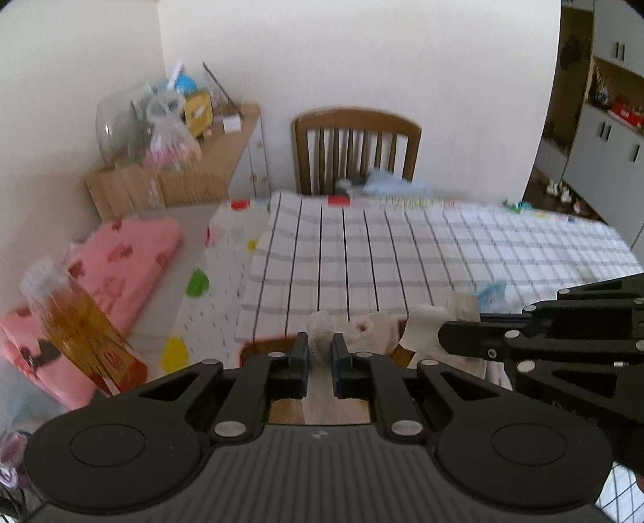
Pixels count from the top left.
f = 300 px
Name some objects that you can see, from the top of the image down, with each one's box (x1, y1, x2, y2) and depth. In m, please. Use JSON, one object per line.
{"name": "clear plastic bag", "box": [143, 91, 202, 170], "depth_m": 0.563}
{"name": "brown cardboard box", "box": [85, 104, 260, 221], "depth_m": 0.524}
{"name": "wooden chair", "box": [294, 108, 421, 195], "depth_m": 0.963}
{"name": "white cabinet", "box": [228, 118, 270, 200], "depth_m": 0.818}
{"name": "white cabinet", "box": [535, 138, 567, 182], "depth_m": 2.084}
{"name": "pink cushion", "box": [0, 218, 181, 409], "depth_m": 0.418}
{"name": "plastic bottle", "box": [21, 259, 147, 395], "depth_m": 0.197}

